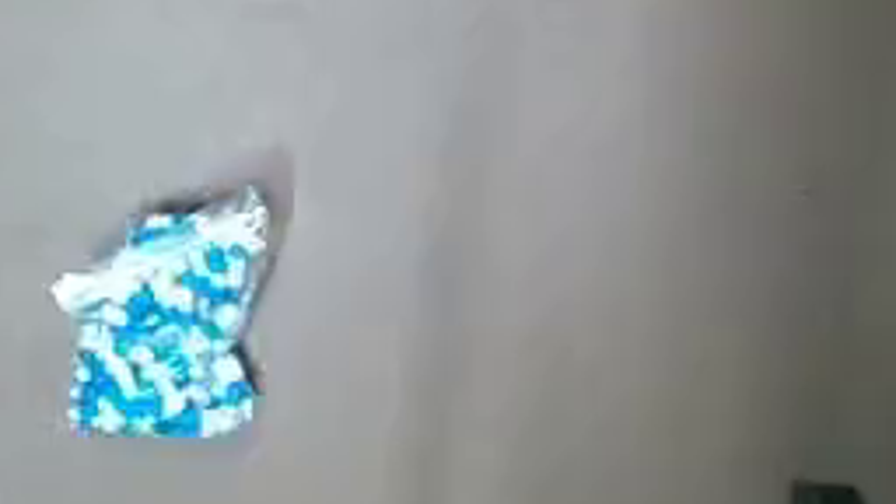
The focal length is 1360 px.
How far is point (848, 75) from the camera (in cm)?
57.7
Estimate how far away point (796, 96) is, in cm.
58.0
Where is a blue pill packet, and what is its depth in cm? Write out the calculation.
Location: (169, 316)
Edges: (162, 211), (162, 435)
Apparent span = 435 - 211 = 224 px
True span ≈ 10.4 cm
Distance from the camera = focal length × true span / apparent span = 1360 × 10.4 / 224 = 63.1 cm
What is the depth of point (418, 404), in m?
0.622
